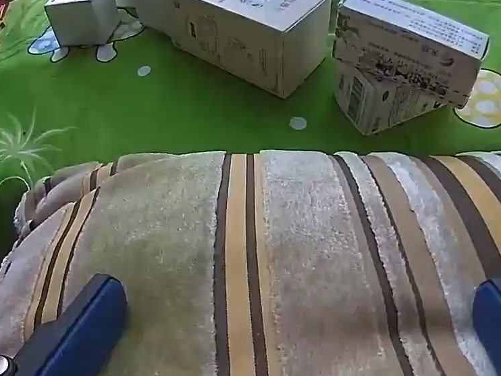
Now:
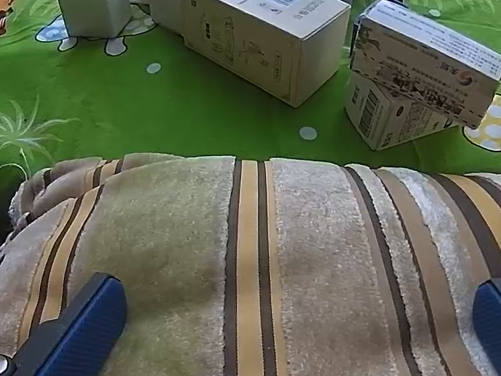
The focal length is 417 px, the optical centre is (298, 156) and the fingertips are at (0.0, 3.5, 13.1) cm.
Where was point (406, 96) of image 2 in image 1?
[390, 81]
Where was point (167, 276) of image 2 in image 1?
[159, 263]
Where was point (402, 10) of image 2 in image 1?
out of view
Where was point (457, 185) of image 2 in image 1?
[445, 167]
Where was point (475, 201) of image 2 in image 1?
[463, 182]
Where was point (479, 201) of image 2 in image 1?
[467, 182]
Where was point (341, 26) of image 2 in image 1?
[323, 15]
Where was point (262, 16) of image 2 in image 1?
[243, 12]
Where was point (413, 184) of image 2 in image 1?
[400, 169]
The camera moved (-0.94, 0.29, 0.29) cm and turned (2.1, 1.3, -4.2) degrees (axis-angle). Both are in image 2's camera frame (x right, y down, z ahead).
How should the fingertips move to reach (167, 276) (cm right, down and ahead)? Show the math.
In image 1: (159, 263)
Lens distortion: too large to triangulate
Depth ≈ 11.2 cm
Right of the camera ≈ -3.8 cm
Down from the camera ≈ 3.4 cm
From the fingertips = (right, down, depth) − fingertips = (-3.8, 3.4, 11.2) − (0.0, 3.5, 13.1) = (-3.8, -0.1, -1.9) cm
Between the fingers? maybe
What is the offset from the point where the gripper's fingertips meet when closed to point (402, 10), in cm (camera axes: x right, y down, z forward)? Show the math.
In image 1: out of view, so can't triangulate
Depth ≈ 19.6 cm
Right of the camera ≈ 5.2 cm
Down from the camera ≈ -7.4 cm
From the fingertips = (right, down, depth) − fingertips = (5.2, -7.4, 19.6) − (0.0, 3.5, 13.1) = (5.2, -10.9, 6.5) cm
Between the fingers? no
